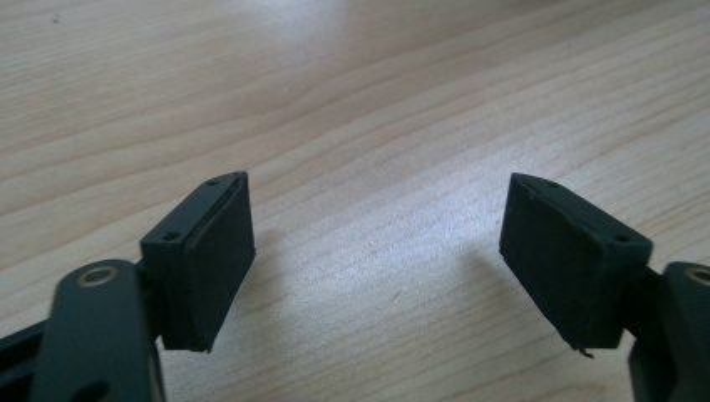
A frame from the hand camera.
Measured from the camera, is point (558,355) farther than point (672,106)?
no
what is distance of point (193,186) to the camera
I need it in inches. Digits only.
5
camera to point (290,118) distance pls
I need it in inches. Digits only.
5
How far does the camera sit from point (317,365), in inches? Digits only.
4
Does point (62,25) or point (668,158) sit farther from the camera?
point (62,25)
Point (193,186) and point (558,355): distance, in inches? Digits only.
5
